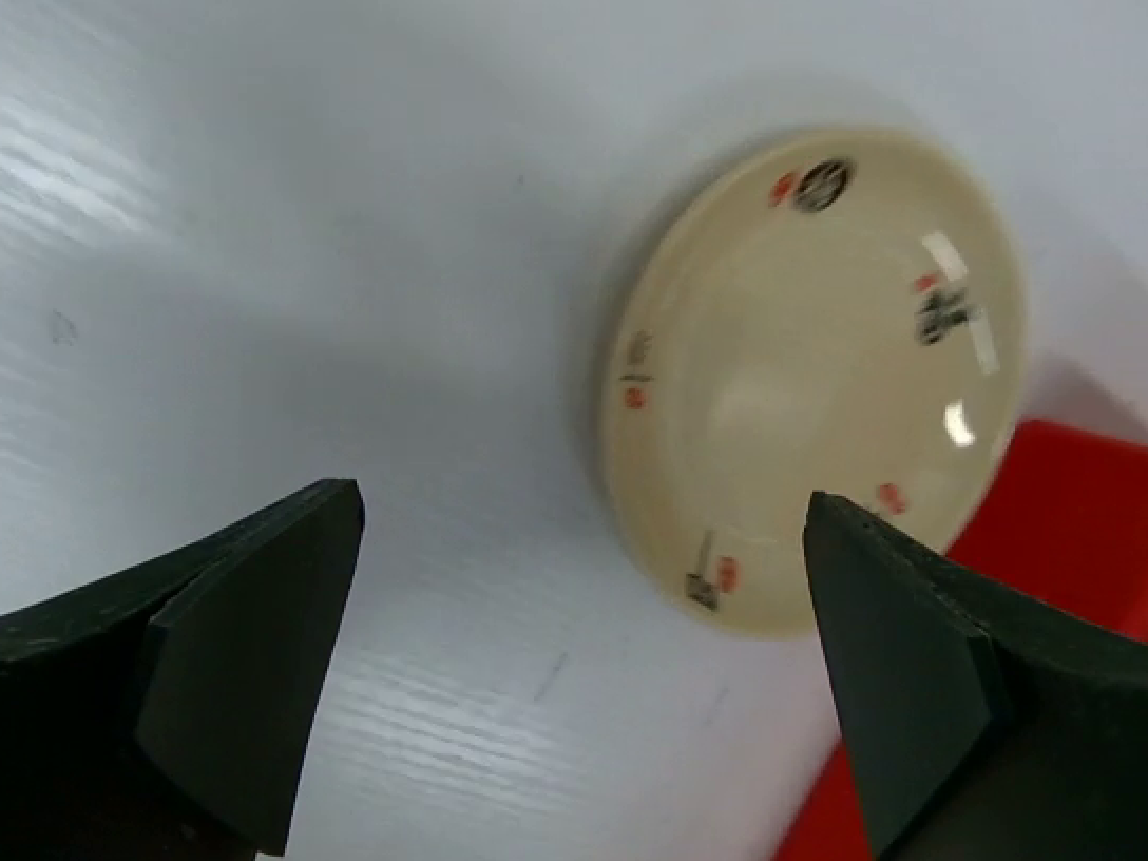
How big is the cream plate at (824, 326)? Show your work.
Actual size ≈ 15.1 cm
Opposite edges: (697, 614), (930, 148)
Apparent size = sqrt((930 - 697)^2 + (614 - 148)^2) = 521 px
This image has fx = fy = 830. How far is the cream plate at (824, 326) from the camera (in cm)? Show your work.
Distance from the camera = focal length * actual size / apparent size = 830 * 15.1 / 521 = 24.1 cm
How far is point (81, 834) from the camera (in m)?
0.074
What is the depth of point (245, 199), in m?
0.178
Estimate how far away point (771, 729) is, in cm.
29.0
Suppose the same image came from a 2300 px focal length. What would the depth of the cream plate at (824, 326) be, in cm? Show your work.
Distance from the camera = focal length * actual size / apparent size = 2300 * 15.1 / 521 = 66.7 cm
